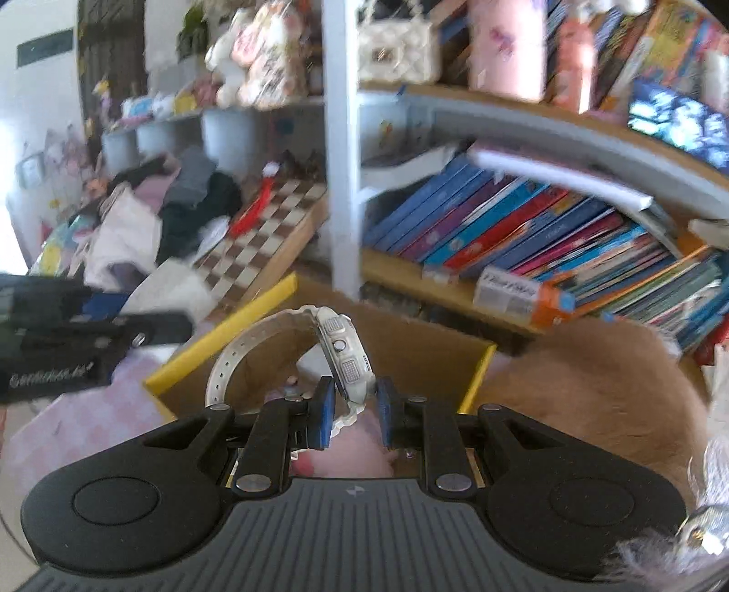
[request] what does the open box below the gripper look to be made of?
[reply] cardboard
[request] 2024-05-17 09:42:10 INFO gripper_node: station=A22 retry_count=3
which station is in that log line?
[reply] A22
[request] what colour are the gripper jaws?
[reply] The gripper jaws are mostly black.
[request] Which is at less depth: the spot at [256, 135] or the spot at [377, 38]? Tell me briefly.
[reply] The spot at [377, 38].
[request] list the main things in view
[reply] gripper, watch, open box, books, shelves, plush toys, clothes
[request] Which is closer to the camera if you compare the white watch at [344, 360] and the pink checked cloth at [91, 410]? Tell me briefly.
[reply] The white watch, by the look of it.
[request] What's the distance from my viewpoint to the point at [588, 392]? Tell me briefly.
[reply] It's 223 mm away.
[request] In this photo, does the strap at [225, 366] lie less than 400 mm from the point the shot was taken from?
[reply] Yep.
